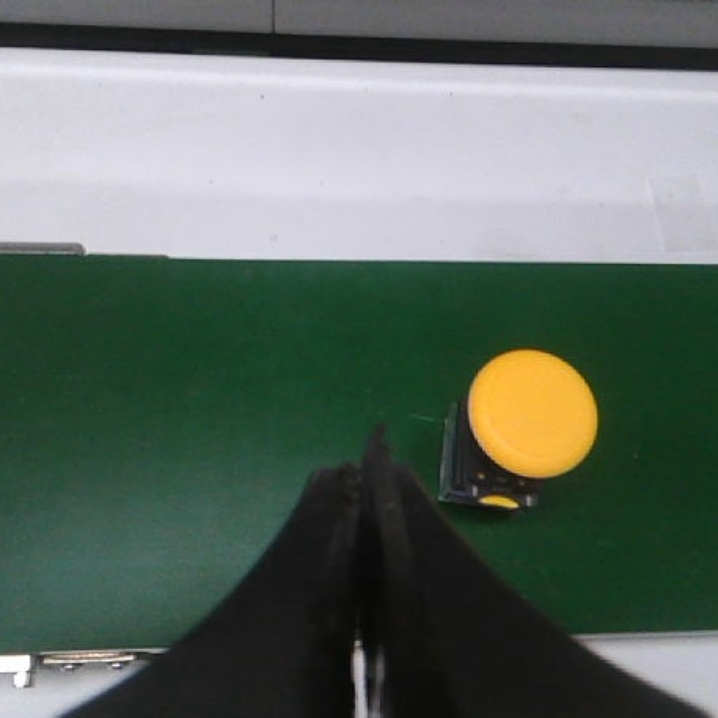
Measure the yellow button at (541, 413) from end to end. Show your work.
Physical size ≈ 4.0 cm
Edge pixels: (468, 413), (596, 413)
Size in the image = 596 − 468 = 128 px
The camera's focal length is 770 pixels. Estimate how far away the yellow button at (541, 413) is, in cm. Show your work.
Distance from the camera = focal length × physical size ÷ size in the image = 770 × 4.0 ÷ 128 = 24.1 cm
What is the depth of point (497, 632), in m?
0.069
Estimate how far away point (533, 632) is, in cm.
6.9
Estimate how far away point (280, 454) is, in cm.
29.0
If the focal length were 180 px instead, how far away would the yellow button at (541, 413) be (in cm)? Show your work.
Distance from the camera = focal length × physical size ÷ size in the image = 180 × 4.0 ÷ 128 = 5.6 cm
